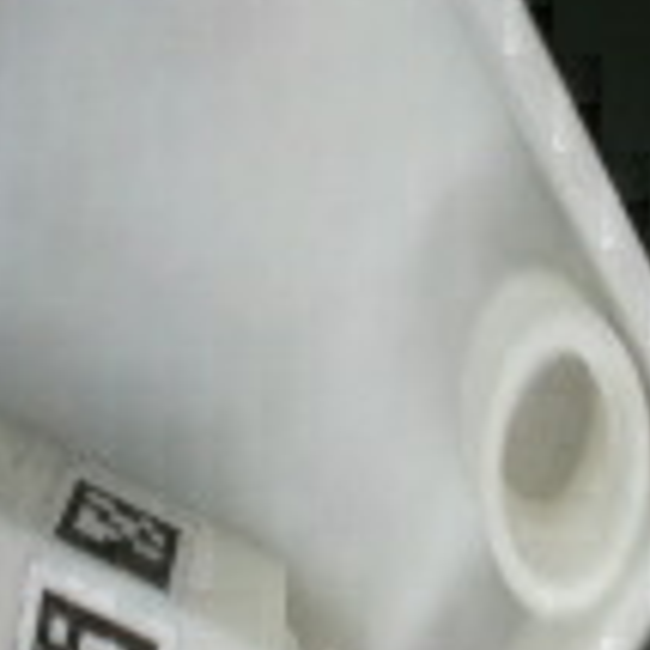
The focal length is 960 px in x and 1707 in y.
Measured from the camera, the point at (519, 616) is 8.0 inches away.
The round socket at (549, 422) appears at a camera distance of 7.8 inches.
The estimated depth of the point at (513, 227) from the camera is 7.7 inches.
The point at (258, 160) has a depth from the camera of 7.6 inches.
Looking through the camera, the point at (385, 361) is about 7.8 inches away.
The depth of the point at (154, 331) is 7.7 inches.
